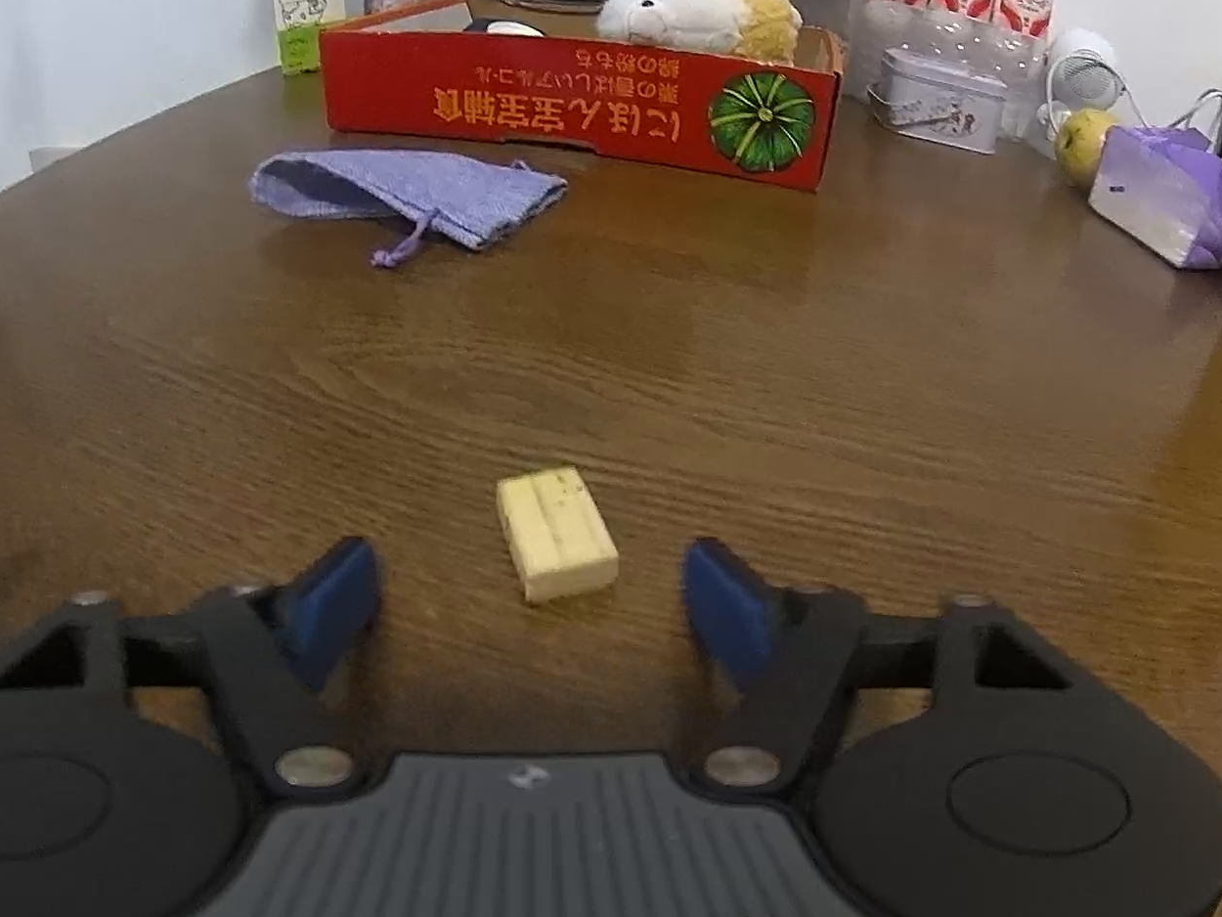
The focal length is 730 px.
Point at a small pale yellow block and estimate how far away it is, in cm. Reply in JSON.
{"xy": [557, 535], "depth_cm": 16.3}
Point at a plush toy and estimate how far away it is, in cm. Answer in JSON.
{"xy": [702, 20], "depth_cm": 36.2}
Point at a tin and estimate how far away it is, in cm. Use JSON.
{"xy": [941, 103], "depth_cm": 48.8}
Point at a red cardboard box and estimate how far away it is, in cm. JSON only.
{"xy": [580, 117], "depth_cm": 40.5}
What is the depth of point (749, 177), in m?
0.39
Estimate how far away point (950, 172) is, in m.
0.44
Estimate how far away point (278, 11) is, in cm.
62.0
